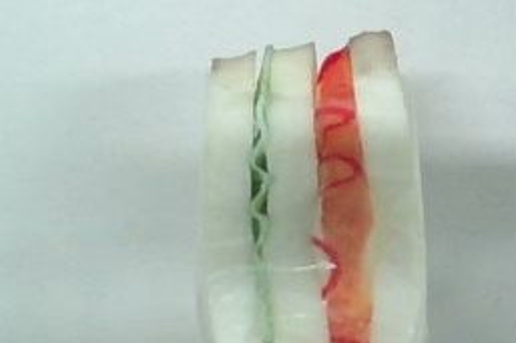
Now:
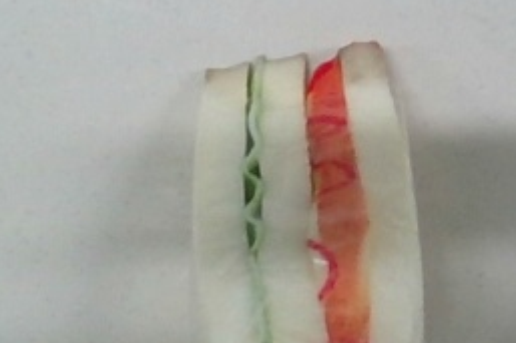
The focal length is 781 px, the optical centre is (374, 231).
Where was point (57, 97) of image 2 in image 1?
[178, 149]
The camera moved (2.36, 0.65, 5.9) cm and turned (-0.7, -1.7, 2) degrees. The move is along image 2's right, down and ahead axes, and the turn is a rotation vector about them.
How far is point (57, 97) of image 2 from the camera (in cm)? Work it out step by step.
In image 1: (178, 149)
Lens distortion: small
Without the rotation = (178, 149) rotated by (0.7, 1.7, -2) degrees = (199, 146)
Shift in x = 199 - 57 = 142 px
Pixels from centre = 199 - 374 = -175 px
Depth = (focal length × move right - pixels from centre × move ahead) / shift = (781 × 2.36 - (-175) × 5.9) / 142 = (1843.16 - (-1032.5)) / 142 = 2875.66 / 142 = 20.3 cm
